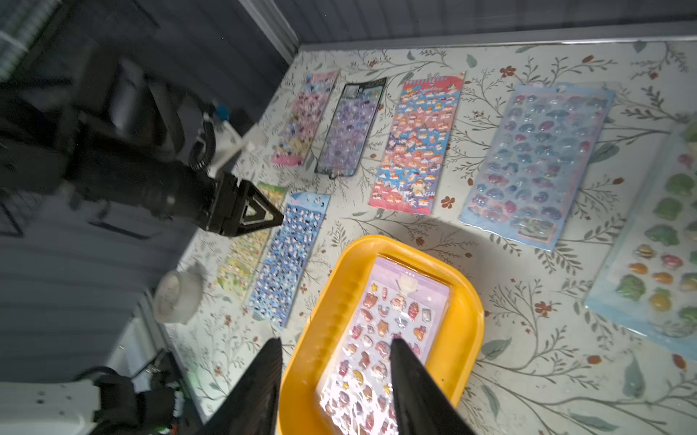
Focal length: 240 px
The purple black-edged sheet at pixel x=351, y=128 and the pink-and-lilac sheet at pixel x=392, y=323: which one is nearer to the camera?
the pink-and-lilac sheet
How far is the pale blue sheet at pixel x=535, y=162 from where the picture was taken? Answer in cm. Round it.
around 29 cm
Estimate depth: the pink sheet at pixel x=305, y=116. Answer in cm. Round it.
around 54 cm
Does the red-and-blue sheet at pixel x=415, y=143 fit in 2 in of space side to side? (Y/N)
N
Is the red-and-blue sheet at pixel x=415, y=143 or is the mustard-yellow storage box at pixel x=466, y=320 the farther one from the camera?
the red-and-blue sheet
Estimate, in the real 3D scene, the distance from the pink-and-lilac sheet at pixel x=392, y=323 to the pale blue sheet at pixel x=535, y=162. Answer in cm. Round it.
around 25 cm
